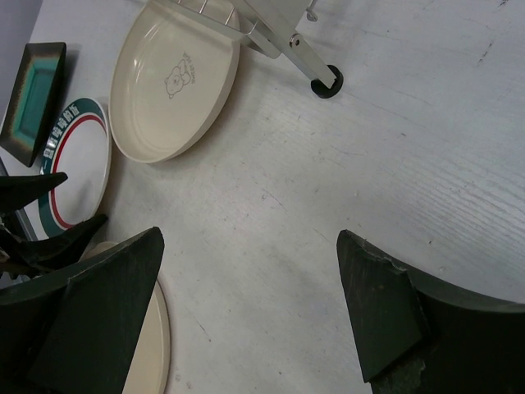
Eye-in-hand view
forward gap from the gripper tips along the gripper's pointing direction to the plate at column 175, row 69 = 252 mm.
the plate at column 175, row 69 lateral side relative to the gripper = Left.
